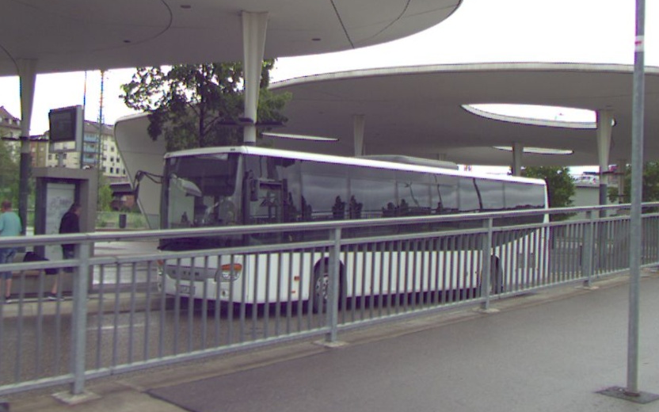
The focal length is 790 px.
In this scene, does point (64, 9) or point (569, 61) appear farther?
point (569, 61)

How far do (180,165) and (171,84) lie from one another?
16290 mm

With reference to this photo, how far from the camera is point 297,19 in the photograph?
20679 mm

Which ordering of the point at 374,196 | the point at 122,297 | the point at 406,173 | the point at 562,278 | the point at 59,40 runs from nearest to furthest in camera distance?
the point at 562,278 → the point at 122,297 → the point at 406,173 → the point at 374,196 → the point at 59,40

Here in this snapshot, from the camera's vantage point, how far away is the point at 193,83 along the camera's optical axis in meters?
34.6

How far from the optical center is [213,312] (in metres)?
14.6

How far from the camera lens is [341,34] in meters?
22.6

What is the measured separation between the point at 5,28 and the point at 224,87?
10.5 meters

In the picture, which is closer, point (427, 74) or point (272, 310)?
point (272, 310)

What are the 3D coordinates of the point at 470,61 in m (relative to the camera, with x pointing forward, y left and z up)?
(31.21, -5.27, 5.35)

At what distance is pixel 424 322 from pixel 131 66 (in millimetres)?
17377

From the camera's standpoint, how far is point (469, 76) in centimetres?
3212

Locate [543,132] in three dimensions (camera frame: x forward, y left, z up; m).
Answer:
(50.87, -12.89, 4.35)

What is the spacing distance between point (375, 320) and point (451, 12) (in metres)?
11.2

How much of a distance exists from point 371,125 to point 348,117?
386 centimetres

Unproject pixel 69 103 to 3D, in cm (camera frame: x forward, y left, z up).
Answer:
(1554, 534, 202)

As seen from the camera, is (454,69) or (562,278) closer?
(562,278)

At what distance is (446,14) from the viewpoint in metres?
22.8

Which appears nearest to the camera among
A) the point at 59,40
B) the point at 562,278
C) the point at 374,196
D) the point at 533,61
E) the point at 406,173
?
the point at 562,278

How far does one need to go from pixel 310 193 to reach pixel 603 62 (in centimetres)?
1774

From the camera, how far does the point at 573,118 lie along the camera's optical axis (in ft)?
164

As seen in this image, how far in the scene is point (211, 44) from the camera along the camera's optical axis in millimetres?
23820

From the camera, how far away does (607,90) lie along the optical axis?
3345cm
